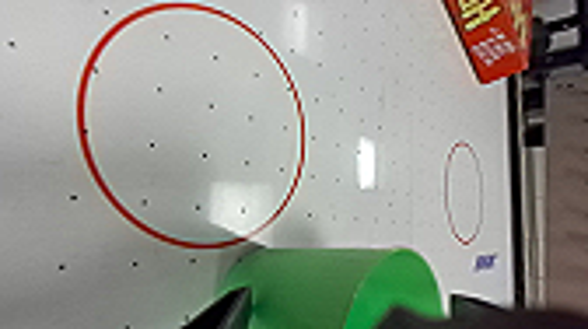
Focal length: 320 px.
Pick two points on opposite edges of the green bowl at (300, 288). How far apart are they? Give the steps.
Actual span ≈ 10.8 cm
Edges: (222, 288), (435, 288)
Span in the image = 435 − 222 = 213 px
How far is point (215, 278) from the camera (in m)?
0.15
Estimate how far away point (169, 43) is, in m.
0.15
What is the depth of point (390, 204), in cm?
27.2
